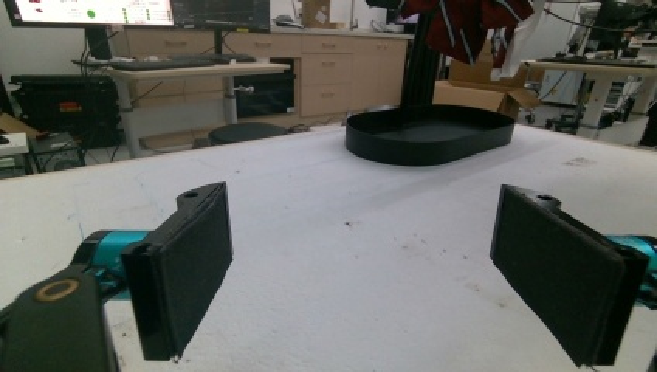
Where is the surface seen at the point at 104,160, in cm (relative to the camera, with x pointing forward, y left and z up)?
(218.3, 146.5, 16.9)

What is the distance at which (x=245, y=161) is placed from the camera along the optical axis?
1.295 ft

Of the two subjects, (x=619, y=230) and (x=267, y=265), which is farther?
(x=619, y=230)

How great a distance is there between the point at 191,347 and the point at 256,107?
2.69m

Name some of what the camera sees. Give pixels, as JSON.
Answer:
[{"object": "tie", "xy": [465, 24]}, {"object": "tray", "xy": [429, 135]}]

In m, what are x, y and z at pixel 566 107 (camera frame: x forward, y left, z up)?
(3.034, -2.160, 0.714)

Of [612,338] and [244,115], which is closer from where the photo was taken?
[612,338]

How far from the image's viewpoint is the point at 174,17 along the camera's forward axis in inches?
62.73

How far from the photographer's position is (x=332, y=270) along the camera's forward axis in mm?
217

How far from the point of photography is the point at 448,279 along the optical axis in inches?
8.35

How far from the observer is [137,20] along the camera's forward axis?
4.820ft

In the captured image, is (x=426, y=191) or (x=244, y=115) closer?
(x=426, y=191)

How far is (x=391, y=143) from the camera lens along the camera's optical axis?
1.285 ft

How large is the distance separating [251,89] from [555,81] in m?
2.75

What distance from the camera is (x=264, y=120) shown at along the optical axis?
2.77 meters

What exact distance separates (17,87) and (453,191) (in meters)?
2.93

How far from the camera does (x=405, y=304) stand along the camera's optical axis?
0.19m

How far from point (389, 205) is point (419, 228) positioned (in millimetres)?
42
